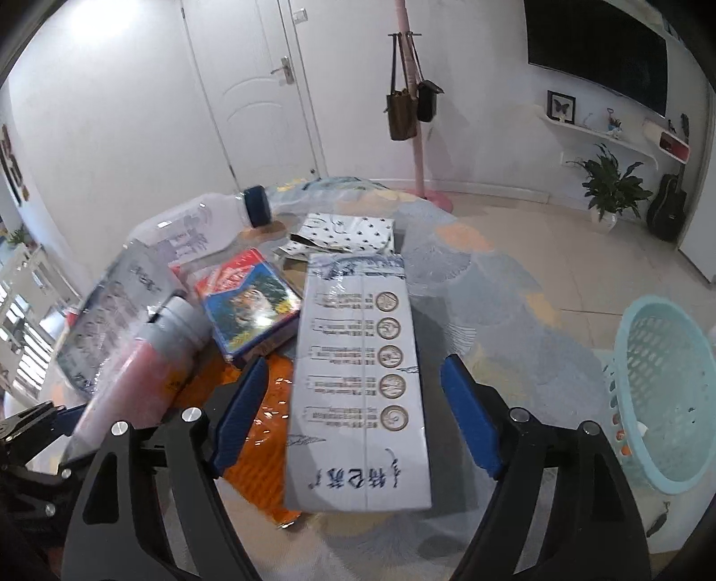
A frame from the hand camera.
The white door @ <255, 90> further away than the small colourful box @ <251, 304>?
Yes
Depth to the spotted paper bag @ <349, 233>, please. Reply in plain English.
Roughly 21.7 centimeters from the viewpoint.
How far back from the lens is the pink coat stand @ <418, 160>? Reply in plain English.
Maybe 134.2 centimeters.
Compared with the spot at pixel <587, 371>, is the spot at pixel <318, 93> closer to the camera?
No
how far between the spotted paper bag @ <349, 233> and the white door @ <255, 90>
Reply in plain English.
Just about 187.1 centimeters.
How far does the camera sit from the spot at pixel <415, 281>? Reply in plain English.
It's roughly 19.1 centimeters from the lens.
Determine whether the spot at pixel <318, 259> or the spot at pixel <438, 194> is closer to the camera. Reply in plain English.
That would be the spot at pixel <318, 259>.
